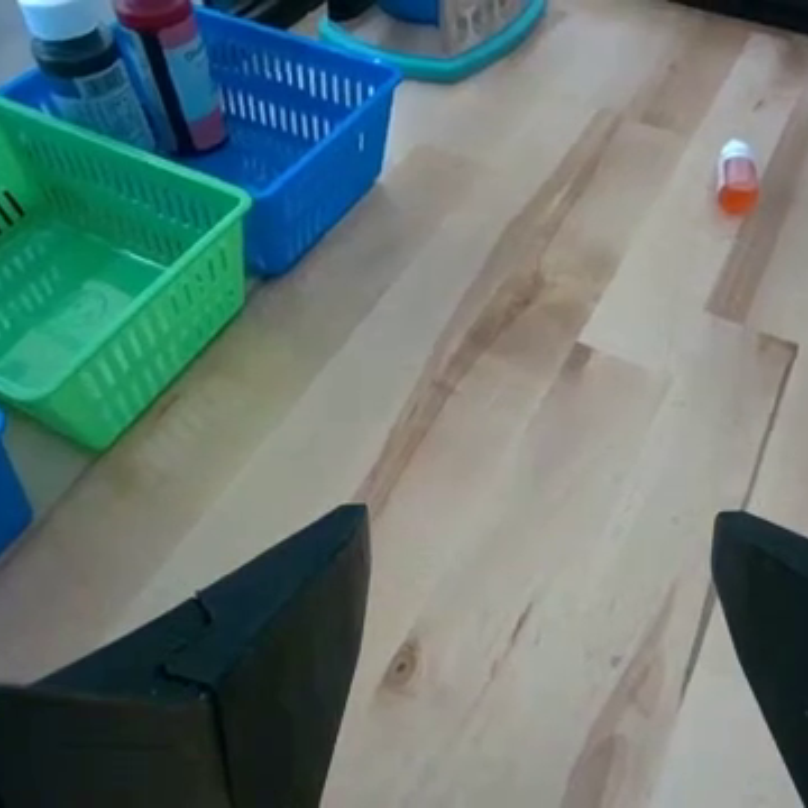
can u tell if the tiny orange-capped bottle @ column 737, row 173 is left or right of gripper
Right.
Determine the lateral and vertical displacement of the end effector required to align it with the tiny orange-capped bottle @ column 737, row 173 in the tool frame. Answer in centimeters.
11.8 cm to the right and 4.3 cm up.
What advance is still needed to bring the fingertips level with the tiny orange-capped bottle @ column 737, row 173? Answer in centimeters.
28.4 cm.
